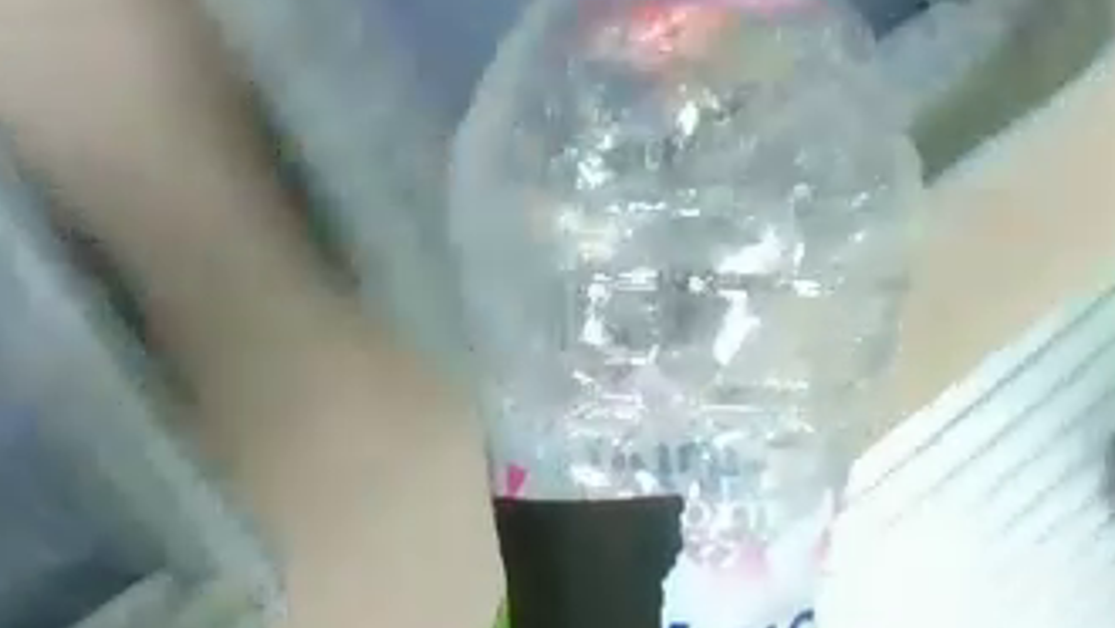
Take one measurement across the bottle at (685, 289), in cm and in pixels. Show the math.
Physical size ≈ 4.1 cm
Edges: (459, 254), (893, 321)
Size in the image = sqrt((893 - 459)^2 + (321 - 254)^2) = 439 px
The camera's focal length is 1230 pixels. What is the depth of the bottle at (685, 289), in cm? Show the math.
Depth = focal length * physical size / size in the image = 1230 * 4.1 / 439 = 11.5 cm
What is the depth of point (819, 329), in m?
0.108
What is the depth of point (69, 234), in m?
0.397
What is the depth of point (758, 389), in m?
0.108
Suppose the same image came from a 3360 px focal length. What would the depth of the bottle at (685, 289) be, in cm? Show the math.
Depth = focal length * physical size / size in the image = 3360 * 4.1 / 439 = 31.4 cm
